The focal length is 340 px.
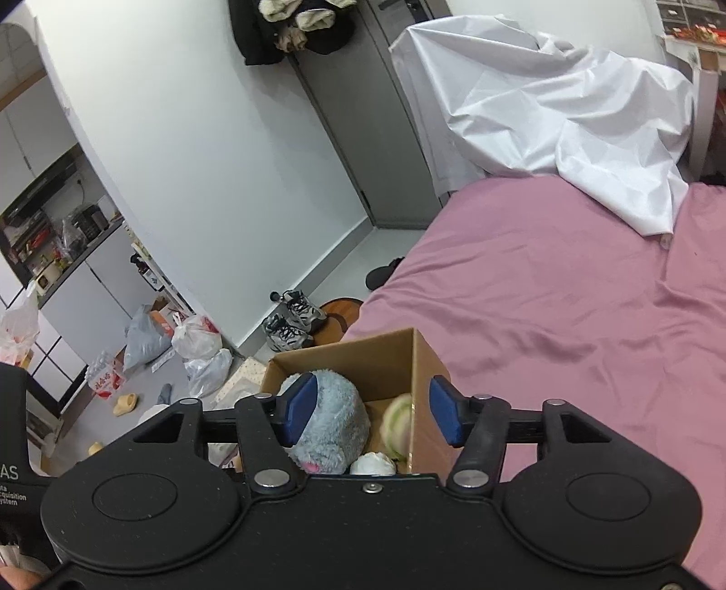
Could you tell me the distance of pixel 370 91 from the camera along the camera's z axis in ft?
3.734

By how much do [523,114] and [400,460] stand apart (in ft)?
2.146

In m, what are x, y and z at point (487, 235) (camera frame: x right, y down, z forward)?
(0.167, -0.091, 0.465)

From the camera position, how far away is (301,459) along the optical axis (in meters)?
0.248

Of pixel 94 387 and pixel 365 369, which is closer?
pixel 365 369

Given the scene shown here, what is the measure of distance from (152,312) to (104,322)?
27.73 inches

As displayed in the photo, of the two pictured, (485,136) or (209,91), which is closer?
(485,136)

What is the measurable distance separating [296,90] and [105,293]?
1.733 metres

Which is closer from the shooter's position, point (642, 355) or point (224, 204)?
point (642, 355)

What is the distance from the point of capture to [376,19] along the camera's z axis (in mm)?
875

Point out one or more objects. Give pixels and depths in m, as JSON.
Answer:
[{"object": "grey plush toy", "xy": [331, 422], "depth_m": 0.262}, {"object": "pink sheet", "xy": [567, 317], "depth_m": 0.303}, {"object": "burger toy", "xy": [399, 426], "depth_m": 0.274}, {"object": "crumpled white sheet", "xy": [567, 113], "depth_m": 0.528}]

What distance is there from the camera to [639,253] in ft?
1.014

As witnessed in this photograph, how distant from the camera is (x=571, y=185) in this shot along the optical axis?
0.448 metres

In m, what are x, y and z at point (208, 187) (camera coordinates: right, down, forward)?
(-0.608, -0.418, 1.117)

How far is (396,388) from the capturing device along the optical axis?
317mm

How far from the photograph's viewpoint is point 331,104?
1.299 meters

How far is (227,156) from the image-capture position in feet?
3.724

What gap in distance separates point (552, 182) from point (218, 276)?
45.32 inches
